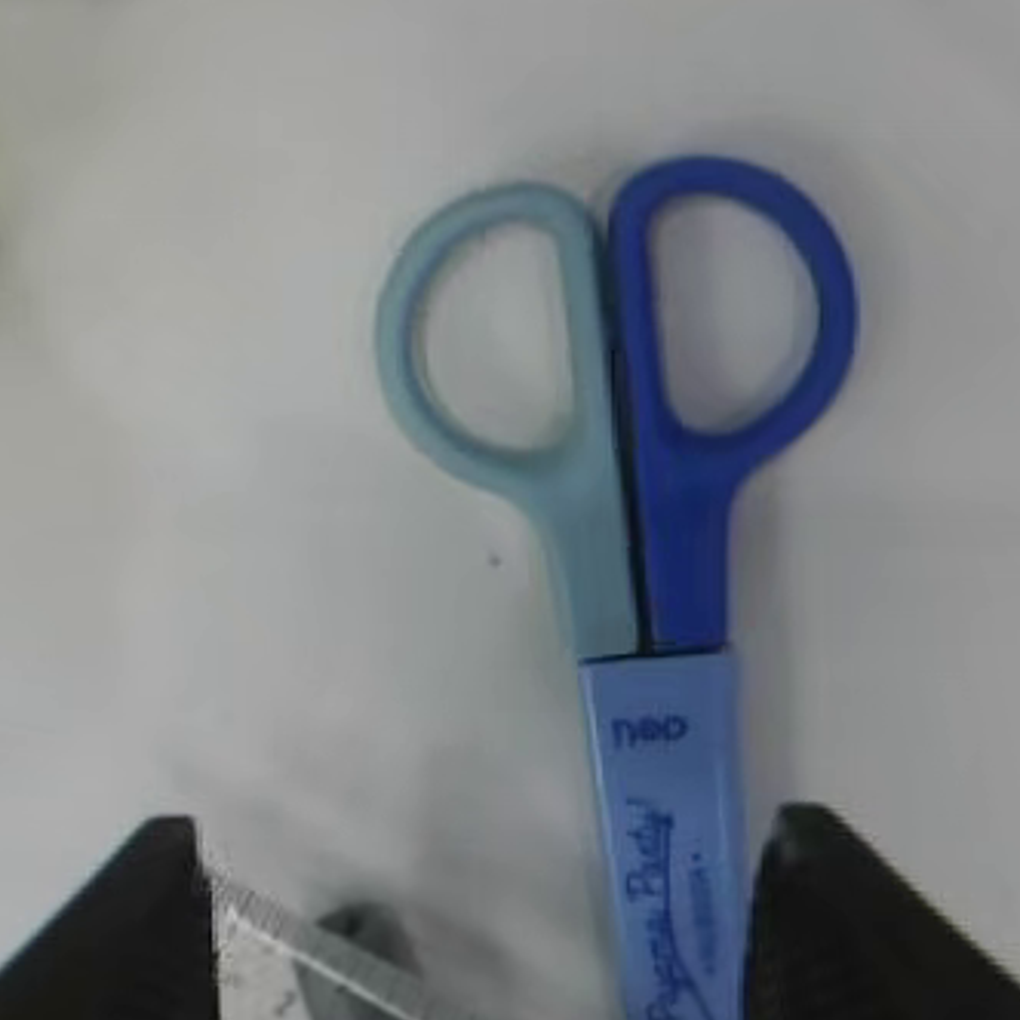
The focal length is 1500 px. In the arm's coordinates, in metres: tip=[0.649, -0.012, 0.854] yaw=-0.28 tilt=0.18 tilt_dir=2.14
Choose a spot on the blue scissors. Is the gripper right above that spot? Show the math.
Blue scissors: pixel (637, 554)
Going straight down, the gripper lands at: (533, 595)
Gap right in the image: about 0.012 m
Gap up in the image: about 0.006 m
Image right, in the arm's axes = (cos(yaw), sin(yaw)) = (cos(-0.28), sin(-0.28)) = (0.961, -0.276)
Image up, in the arm's axes = (-sin(yaw), cos(yaw)) = (0.276, 0.961)
Move = gap right * image right + gap up * image up = 0.012 * (0.961, -0.276) + 0.006 * (0.276, 0.961) = (0.013, 0.002) m
New position = tip + move = (0.649, -0.012) + (0.013, 0.002) = (0.662, -0.010) m
Length of the move = sqrt(0.013^2 + 0.002^2) = 0.013 m
Lined up (within 0.02 m)? 0.013 < 0.02, so yes
